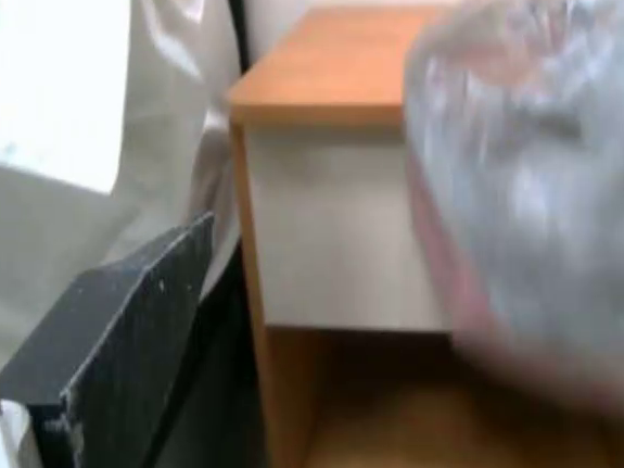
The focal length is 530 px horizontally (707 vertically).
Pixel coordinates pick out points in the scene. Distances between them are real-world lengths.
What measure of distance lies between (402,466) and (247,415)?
0.832 ft

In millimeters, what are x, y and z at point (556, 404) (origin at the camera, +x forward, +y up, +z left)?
(669, -170, -322)

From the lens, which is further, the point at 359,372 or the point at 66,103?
the point at 359,372

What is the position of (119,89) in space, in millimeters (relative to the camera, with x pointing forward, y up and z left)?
(169, 33, 58)

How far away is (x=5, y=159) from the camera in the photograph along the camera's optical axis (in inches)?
6.77

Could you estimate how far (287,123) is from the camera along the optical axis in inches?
15.86

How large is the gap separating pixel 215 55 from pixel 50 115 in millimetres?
405

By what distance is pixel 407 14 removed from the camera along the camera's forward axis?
0.62 meters

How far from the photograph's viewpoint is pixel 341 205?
0.43 metres

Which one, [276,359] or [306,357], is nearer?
[276,359]

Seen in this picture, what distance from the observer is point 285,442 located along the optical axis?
57.0cm

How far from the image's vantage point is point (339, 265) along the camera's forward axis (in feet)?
1.49

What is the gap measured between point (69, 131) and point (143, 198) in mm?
136

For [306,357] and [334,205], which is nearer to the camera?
[334,205]

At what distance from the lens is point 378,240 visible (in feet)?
1.43

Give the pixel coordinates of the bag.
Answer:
(623, 174)

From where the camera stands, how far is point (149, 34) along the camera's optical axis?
0.772ft

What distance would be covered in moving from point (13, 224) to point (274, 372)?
0.32m
